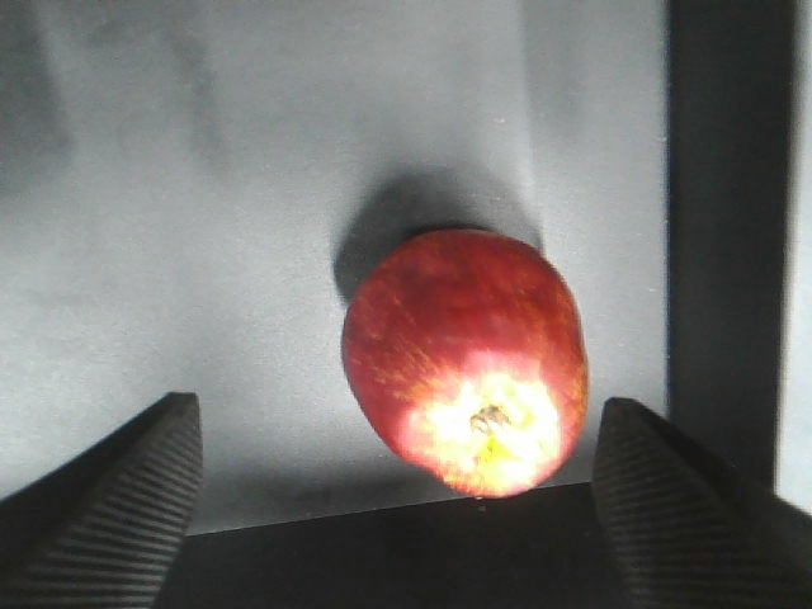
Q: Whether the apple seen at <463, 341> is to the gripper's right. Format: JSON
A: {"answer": true}
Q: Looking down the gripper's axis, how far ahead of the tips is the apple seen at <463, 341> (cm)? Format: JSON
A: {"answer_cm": 4.2}
